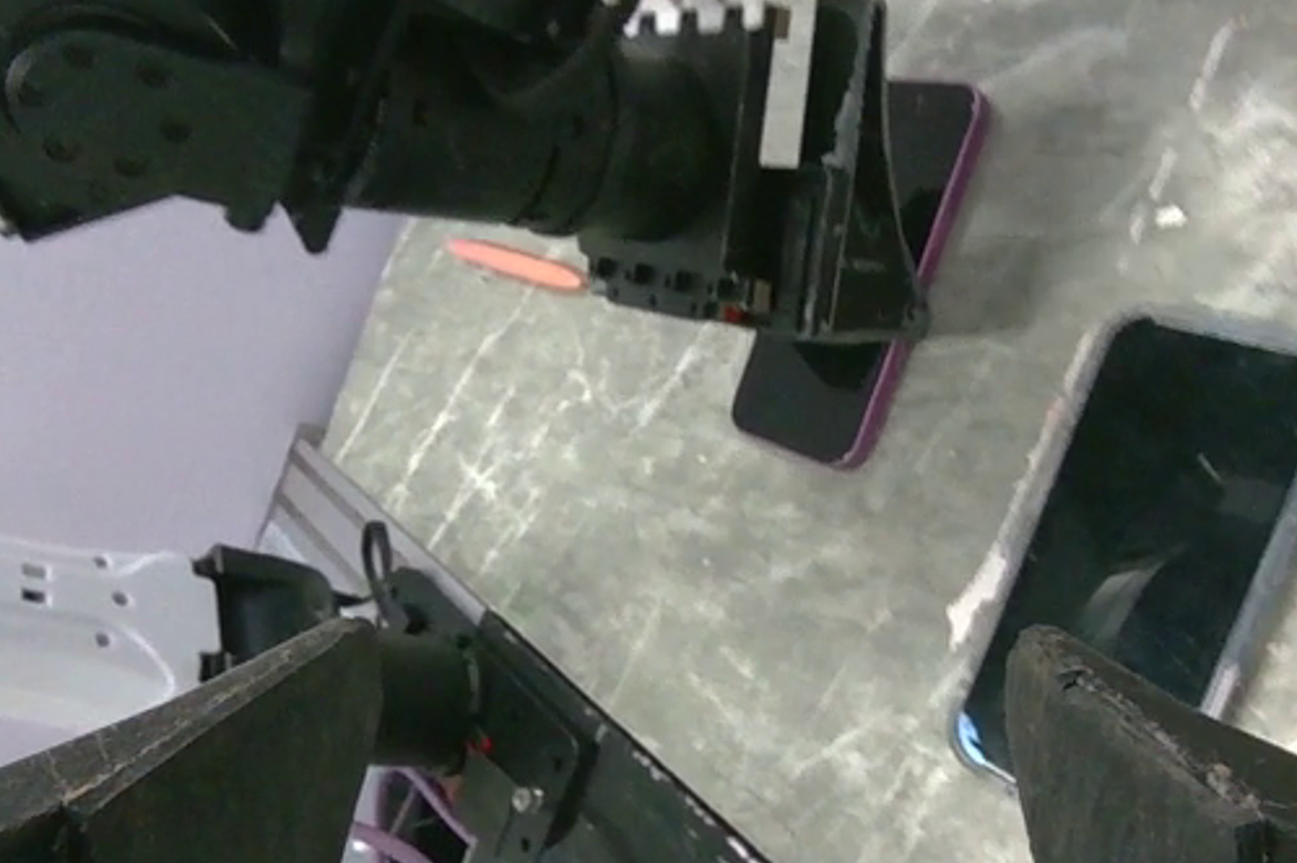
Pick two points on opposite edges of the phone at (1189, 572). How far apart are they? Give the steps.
Actual size ≈ 7.3 cm
Edge pixels: (1038, 514), (1273, 604)
Size in pixels = √((1273 - 1038)² + (604 - 514)²) = 252 px
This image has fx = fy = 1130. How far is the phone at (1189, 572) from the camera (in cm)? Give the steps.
Depth = focal length · actual size / size in pixels = 1130 · 7.3 / 252 = 32.7 cm
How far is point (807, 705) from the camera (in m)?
0.413
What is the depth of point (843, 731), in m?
0.399
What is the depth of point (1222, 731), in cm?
10.1
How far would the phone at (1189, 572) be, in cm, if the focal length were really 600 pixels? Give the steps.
Depth = focal length · actual size / size in pixels = 600 · 7.3 / 252 = 17.4 cm
